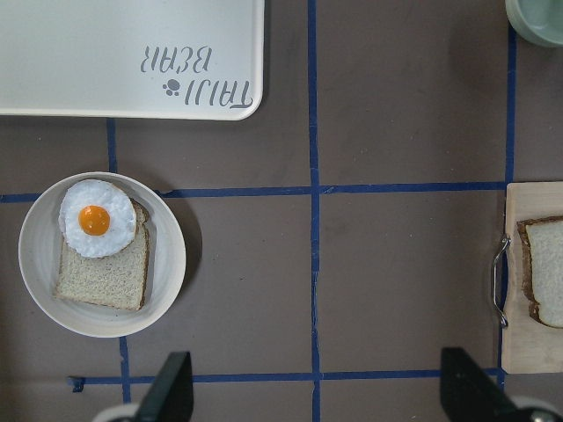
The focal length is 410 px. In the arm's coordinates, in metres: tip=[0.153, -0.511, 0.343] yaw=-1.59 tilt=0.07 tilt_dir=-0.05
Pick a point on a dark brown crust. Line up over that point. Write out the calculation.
Dark brown crust: pixel (526, 250)
Where the gripper would land: (293, 246)
Gap right in the picture ≈ 0.274 m
Gap up in the picture ≈ -0.007 m
Picture right, in the arm's axes = (cos(yaw), sin(yaw)) = (cos(-1.59), sin(-1.59)) = (-0.019, -1.000)
Picture up, in the arm's axes = (-sin(yaw), cos(yaw)) = (1.000, -0.019)
Move = gap right × picture right + gap up × picture up = 0.274 × (-0.019, -1.000) + (-0.007) × (1.000, -0.019) = (-0.012, -0.274) m
Goal = tip + move = (0.153, -0.511) + (-0.012, -0.274) = (0.141, -0.785) m
Length of the move = √((-0.012)² + (-0.274)²) = 0.274 m
Lined up before the move (within 0.02 m)? 0.274 ≥ 0.02, so no
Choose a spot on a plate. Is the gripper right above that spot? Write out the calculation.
Plate: pixel (40, 235)
Where the gripper would land: (293, 246)
Gap right in the picture ≈ -0.304 m
Gap up in the picture ≈ 0.024 m
Picture right, in the arm's axes = (cos(yaw), sin(yaw)) = (cos(-1.59), sin(-1.59)) = (-0.019, -1.000)
Picture up, in the arm's axes = (-sin(yaw), cos(yaw)) = (1.000, -0.019)
Move = gap right × picture right + gap up × picture up = -0.304 × (-0.019, -1.000) + 0.024 × (1.000, -0.019) = (0.030, 0.304) m
Goal = tip + move = (0.153, -0.511) + (0.030, 0.304) = (0.183, -0.207) m
Length of the move = √(0.030² + 0.304²) = 0.305 m
Lined up (within 0.02 m)? 0.305 ≥ 0.02, so no
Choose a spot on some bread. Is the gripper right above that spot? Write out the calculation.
Bread: pixel (542, 233)
Where the gripper would land: (293, 246)
Gap right in the picture ≈ 0.291 m
Gap up in the picture ≈ 0.013 m
Picture right, in the arm's axes = (cos(yaw), sin(yaw)) = (cos(-1.59), sin(-1.59)) = (-0.019, -1.000)
Picture up, in the arm's axes = (-sin(yaw), cos(yaw)) = (1.000, -0.019)
Move = gap right × picture right + gap up × picture up = 0.291 × (-0.019, -1.000) + 0.013 × (1.000, -0.019) = (0.007, -0.291) m
Goal = tip + move = (0.153, -0.511) + (0.007, -0.291) = (0.160, -0.802) m
Length of the move = √(0.007² + (-0.291)²) = 0.291 m
Lined up (within 0.02 m)? 0.291 ≥ 0.02, so no
